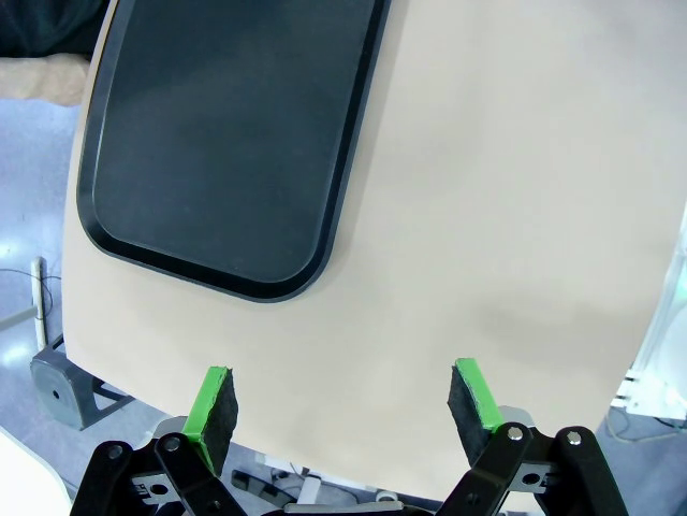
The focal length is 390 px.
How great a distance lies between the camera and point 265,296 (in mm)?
311

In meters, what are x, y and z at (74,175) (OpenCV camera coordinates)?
(-0.275, -0.091, 0.326)

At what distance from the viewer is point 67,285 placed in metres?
0.363

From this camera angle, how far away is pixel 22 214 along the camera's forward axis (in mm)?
1403

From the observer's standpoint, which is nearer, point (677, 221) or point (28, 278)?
point (677, 221)

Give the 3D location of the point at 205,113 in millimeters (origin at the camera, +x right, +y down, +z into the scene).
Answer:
(-116, -128, 299)

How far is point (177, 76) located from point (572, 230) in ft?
1.182

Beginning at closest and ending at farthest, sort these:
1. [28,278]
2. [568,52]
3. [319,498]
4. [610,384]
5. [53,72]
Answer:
[568,52] → [610,384] → [53,72] → [319,498] → [28,278]

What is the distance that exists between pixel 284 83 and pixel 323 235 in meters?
0.127

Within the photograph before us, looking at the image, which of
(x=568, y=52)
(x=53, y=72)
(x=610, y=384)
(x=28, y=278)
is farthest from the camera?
(x=28, y=278)

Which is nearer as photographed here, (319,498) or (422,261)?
(422,261)

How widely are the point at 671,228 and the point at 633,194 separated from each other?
0.183 ft

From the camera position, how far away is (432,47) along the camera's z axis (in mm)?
264

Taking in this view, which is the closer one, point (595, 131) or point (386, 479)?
point (595, 131)

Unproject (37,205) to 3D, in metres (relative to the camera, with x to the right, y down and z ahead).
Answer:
(-1.398, -0.268, 1.377)

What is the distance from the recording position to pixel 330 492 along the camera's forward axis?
48.76 inches

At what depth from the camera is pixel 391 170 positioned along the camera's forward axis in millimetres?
290

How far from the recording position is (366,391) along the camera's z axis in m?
0.332

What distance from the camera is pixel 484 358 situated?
0.310m

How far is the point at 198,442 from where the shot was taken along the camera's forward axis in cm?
9.3

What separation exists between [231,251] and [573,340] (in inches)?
12.07

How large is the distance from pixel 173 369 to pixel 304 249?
0.624 ft

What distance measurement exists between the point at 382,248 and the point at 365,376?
0.372ft
